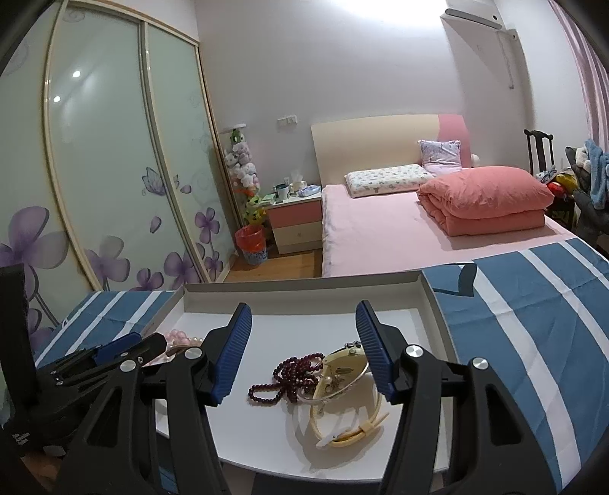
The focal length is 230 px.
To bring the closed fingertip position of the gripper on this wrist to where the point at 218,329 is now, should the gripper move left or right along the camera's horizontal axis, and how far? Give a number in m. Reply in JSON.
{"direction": "left", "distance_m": 0.038}

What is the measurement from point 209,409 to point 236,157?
6.534 feet

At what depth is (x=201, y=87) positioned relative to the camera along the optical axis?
1682 mm

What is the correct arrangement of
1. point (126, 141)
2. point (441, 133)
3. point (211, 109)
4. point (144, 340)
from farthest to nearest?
point (211, 109) > point (441, 133) > point (126, 141) > point (144, 340)

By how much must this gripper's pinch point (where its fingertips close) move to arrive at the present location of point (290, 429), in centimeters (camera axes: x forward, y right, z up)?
(1.4, -1.2, -10.6)

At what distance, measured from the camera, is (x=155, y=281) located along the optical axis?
114.1 cm

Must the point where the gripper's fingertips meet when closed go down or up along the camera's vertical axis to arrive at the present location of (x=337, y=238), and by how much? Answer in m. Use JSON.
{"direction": "up", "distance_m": 0.077}

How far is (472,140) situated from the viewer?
5.567ft

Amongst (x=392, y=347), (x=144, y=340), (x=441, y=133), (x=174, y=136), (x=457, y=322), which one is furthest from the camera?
(x=441, y=133)

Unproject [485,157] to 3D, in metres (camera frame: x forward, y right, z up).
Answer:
(1.739, 1.859, 0.916)

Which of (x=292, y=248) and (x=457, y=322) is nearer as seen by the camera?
(x=457, y=322)

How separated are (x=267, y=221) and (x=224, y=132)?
3.052 feet

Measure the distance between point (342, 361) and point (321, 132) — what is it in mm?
2012

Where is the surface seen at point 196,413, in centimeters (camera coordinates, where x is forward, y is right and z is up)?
(4.9, -3.0, -4.7)

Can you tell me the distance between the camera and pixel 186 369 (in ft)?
0.21

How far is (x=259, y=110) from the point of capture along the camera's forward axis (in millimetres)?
1854

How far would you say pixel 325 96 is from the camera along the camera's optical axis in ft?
5.74

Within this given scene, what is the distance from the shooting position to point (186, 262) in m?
1.45

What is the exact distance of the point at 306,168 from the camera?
2.05m

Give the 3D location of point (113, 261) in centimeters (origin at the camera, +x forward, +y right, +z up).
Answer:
(85.3, -91.8, -6.8)

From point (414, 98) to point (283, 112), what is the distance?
1210 millimetres

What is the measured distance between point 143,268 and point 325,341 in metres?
1.23

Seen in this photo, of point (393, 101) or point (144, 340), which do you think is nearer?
point (144, 340)

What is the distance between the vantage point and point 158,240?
3.974ft

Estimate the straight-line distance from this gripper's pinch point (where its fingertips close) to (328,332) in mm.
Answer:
121

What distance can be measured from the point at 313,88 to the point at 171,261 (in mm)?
1793

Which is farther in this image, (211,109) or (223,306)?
(211,109)
